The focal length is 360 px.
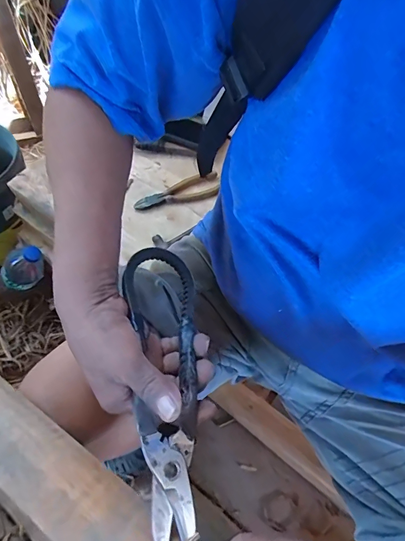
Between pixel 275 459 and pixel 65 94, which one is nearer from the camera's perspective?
pixel 65 94

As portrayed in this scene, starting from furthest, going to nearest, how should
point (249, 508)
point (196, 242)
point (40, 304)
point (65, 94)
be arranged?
point (40, 304) > point (249, 508) > point (196, 242) > point (65, 94)

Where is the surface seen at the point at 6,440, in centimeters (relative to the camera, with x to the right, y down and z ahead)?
(-14.3, 12.4, 26.5)

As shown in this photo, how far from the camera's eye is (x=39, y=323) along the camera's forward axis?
86.4cm

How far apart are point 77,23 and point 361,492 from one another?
523 millimetres

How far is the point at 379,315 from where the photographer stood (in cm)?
27.9

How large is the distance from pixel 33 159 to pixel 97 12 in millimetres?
1087

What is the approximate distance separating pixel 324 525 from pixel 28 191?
0.869 m

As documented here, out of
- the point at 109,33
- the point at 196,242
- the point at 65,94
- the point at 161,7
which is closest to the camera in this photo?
the point at 161,7

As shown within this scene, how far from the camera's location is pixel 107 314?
275 mm

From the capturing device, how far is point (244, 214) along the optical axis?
0.310 metres

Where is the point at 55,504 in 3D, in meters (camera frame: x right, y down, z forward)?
(-0.097, 0.154, 0.239)

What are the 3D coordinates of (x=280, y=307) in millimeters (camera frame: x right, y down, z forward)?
(72, 34, 336)

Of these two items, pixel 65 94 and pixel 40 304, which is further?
pixel 40 304

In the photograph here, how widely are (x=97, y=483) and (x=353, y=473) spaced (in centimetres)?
28.8

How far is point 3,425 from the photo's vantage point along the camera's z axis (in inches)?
10.61

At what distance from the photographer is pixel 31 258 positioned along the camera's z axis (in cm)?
73.6

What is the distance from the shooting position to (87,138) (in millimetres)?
316

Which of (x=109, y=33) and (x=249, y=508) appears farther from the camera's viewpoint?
(x=249, y=508)

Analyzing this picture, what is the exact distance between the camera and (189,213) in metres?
0.684

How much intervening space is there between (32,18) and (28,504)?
1.624 meters

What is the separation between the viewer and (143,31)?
244mm

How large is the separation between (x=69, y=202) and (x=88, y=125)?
0.228 ft
